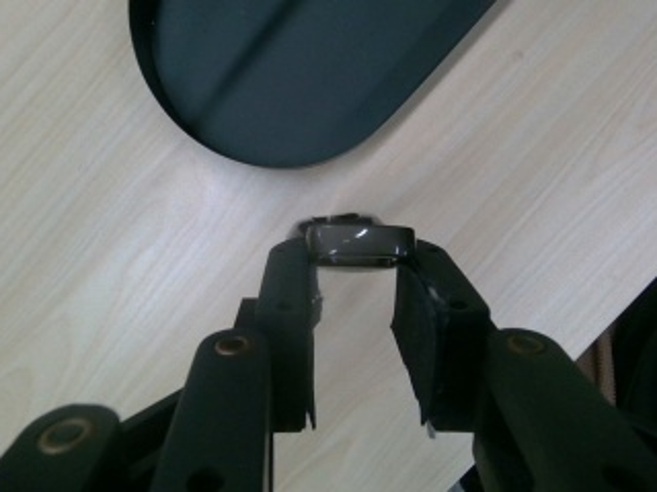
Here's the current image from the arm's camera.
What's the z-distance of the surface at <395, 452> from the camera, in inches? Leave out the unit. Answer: 11.0
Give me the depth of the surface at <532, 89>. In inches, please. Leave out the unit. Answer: 10.1
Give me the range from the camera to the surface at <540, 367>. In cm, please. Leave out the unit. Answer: 6.8
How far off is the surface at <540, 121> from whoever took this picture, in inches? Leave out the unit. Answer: 10.2
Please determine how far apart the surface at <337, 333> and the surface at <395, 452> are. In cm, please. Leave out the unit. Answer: 8.6
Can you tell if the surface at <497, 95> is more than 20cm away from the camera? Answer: Yep.
